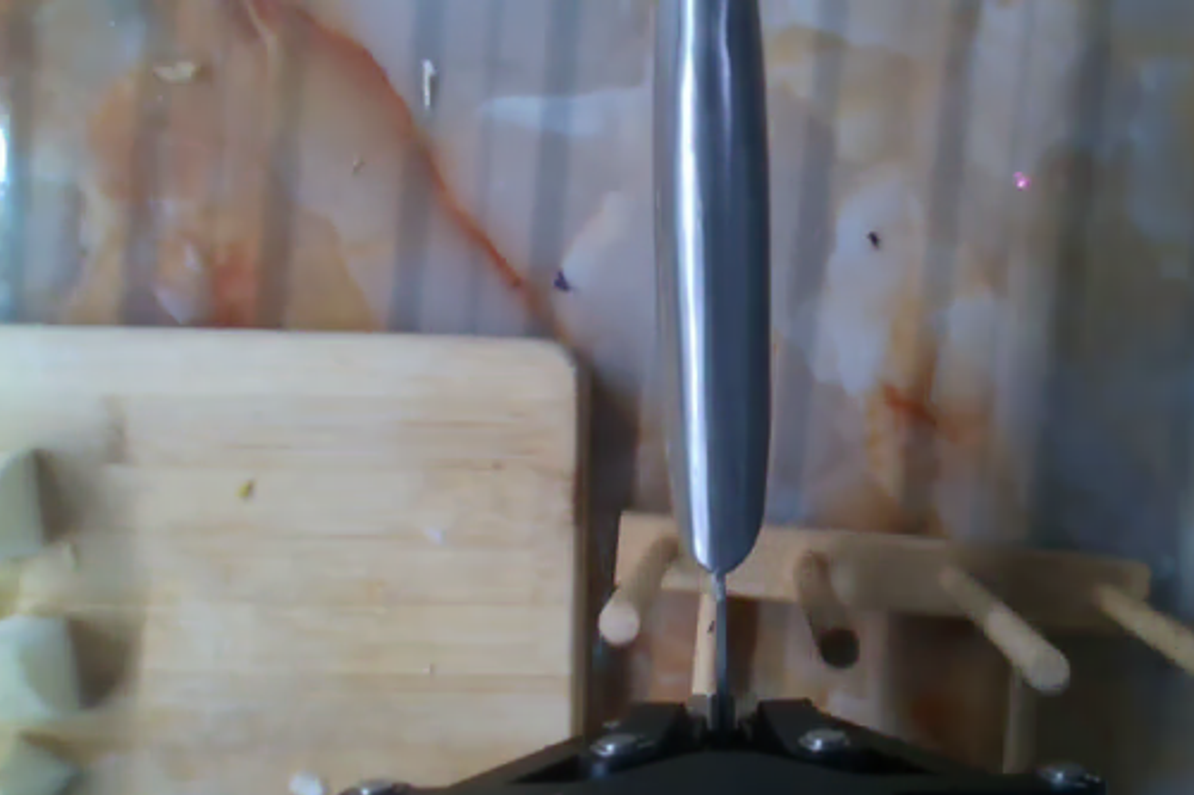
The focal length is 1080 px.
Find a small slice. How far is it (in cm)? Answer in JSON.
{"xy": [5, 488], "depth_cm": 29.4}
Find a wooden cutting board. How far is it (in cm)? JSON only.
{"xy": [309, 571], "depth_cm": 31.1}
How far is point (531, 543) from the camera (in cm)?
31.2
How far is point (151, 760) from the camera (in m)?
0.313
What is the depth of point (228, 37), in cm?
32.3
